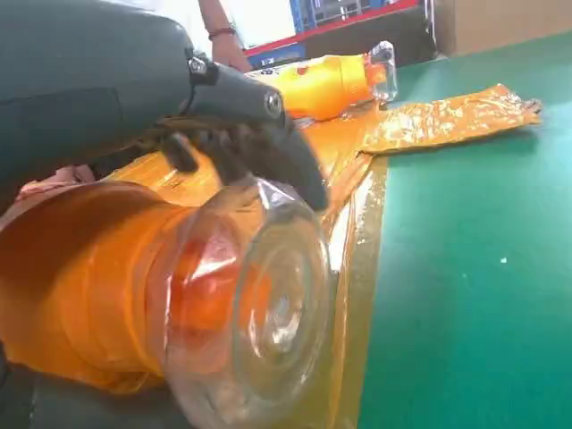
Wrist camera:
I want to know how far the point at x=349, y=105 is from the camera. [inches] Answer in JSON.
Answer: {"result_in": 16.9}
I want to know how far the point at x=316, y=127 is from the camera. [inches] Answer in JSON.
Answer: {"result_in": 16.9}
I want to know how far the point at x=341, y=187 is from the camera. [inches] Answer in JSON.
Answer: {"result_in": 10.8}
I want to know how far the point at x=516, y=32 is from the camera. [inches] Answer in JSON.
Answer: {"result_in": 25.2}
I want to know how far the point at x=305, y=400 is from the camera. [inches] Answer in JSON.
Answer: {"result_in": 5.2}
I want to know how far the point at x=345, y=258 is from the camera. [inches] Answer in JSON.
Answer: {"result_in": 7.8}
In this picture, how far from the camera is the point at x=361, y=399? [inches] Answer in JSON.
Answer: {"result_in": 5.0}
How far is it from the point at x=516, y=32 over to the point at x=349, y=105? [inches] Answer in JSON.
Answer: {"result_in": 15.9}
